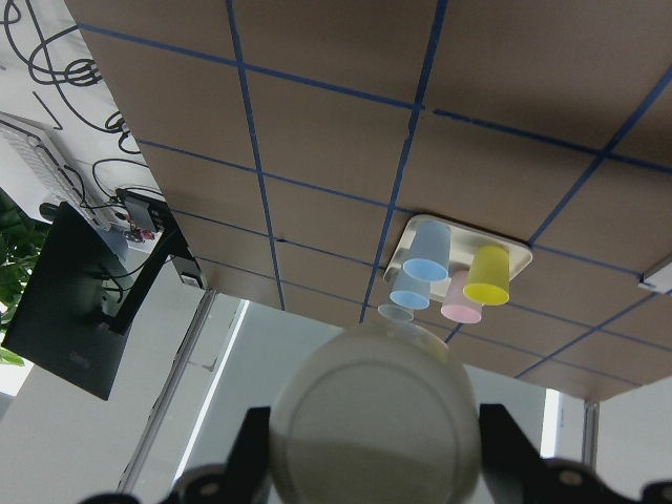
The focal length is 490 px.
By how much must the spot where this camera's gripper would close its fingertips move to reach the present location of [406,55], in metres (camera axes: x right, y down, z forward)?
(0.067, -0.283, 0.400)

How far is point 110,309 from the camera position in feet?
4.112

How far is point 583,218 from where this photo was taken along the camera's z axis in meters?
0.724

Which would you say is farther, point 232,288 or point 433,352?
point 232,288

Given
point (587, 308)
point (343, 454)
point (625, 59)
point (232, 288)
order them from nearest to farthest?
1. point (343, 454)
2. point (625, 59)
3. point (587, 308)
4. point (232, 288)

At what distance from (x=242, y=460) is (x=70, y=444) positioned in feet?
8.823

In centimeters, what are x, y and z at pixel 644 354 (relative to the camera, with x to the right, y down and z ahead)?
(66.6, 22.3, 105.9)

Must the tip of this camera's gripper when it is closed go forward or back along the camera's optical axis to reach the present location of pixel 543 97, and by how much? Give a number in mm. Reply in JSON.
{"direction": "forward", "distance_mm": 397}

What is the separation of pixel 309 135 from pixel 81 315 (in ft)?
2.443

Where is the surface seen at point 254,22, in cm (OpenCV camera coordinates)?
(-9.9, -27.2, 57.9)

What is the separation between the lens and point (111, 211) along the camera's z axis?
136.7 cm

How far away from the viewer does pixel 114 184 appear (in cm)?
121.8

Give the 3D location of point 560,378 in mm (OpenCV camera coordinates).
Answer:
(611, 348, 1343)

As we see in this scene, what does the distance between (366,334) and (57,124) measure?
1114 millimetres

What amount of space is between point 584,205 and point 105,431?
7.935ft

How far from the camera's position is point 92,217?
1.423 m

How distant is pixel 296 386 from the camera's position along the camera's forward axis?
154mm

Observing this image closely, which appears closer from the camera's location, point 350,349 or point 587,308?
point 350,349

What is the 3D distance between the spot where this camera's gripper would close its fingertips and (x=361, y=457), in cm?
1.5

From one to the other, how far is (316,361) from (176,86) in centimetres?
67.2

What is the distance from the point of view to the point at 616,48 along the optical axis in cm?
48.3

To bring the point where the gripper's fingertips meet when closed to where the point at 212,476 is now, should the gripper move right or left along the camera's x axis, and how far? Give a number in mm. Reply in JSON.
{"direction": "left", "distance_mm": 40}

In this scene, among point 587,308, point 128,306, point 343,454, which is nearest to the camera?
point 343,454

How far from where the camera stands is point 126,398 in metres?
2.434

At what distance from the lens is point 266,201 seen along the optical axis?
94.2cm

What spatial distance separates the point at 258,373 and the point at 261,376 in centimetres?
2.4

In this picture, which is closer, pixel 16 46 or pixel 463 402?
pixel 463 402
